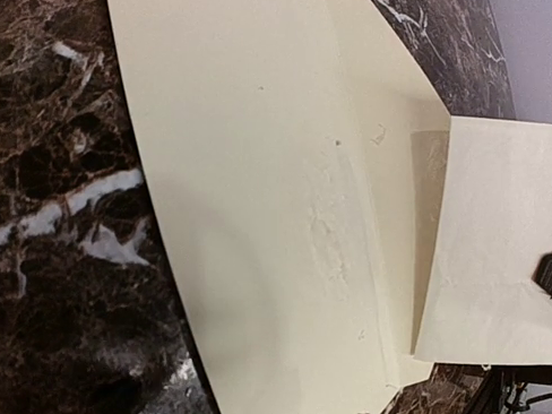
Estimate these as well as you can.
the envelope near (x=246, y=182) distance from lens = 13 centimeters
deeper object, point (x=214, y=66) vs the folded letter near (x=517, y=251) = the folded letter near (x=517, y=251)
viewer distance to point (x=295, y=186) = 15 centimeters
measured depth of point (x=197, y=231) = 12 centimeters
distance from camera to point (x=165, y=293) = 11 centimeters
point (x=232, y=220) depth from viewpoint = 13 centimeters
